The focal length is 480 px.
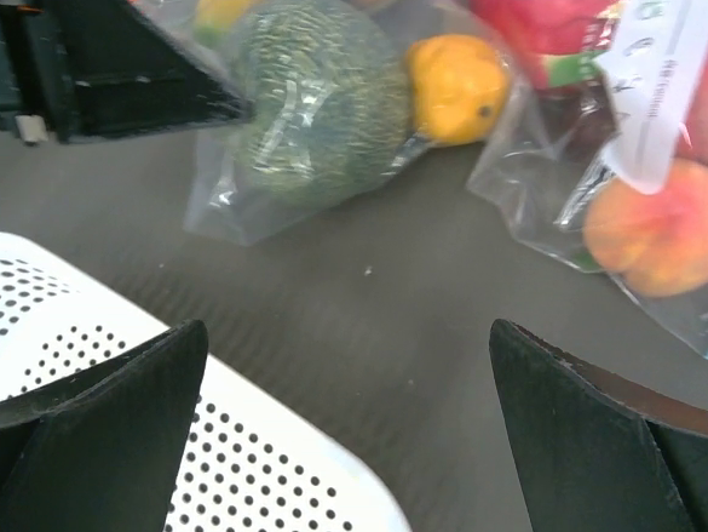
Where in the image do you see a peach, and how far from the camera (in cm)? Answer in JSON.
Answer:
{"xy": [650, 227], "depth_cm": 23.9}

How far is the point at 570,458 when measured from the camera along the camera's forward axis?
9.5 cm

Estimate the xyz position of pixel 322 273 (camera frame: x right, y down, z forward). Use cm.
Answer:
(-2.2, 0.5, 33.0)

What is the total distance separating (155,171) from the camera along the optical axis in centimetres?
37.9

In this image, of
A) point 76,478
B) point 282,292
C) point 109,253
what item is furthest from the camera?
point 109,253

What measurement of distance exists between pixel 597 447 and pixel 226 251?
0.300m

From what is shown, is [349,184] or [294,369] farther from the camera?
[294,369]

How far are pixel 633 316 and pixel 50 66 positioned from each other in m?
0.323

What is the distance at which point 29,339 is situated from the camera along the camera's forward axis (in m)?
0.348

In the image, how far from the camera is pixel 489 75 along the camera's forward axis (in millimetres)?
273

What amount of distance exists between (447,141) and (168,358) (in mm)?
226

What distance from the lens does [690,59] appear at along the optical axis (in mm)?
211

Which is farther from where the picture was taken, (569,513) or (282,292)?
(282,292)

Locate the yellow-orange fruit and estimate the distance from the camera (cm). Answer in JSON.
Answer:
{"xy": [456, 87], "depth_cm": 27.3}

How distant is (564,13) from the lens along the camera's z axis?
248 millimetres

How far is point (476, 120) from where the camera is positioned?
28.2cm

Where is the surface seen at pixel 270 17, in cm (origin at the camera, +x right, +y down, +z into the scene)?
(-4.5, -13.2, 25.2)

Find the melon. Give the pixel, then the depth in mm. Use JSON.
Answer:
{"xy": [305, 93], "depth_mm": 245}

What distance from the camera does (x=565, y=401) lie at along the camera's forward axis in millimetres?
98

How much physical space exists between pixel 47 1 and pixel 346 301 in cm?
21.9
